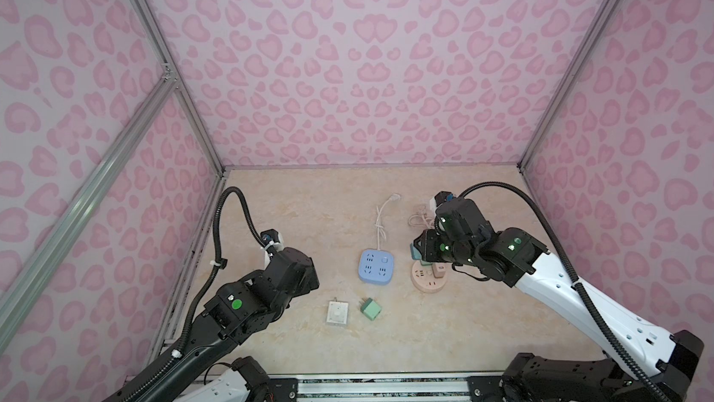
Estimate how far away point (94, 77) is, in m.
0.696
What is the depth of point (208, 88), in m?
1.009
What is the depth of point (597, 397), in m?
0.497
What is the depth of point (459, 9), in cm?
84.9
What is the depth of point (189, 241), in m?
1.080
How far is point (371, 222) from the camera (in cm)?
105.4
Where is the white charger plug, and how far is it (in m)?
(336, 310), 0.853 m
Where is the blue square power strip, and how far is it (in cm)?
(377, 266), 93.5 cm
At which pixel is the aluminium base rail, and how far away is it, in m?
(398, 398), 0.759 m
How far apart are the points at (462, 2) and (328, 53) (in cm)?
38.6
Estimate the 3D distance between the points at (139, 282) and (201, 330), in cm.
50.6
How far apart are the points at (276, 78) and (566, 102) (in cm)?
91.7
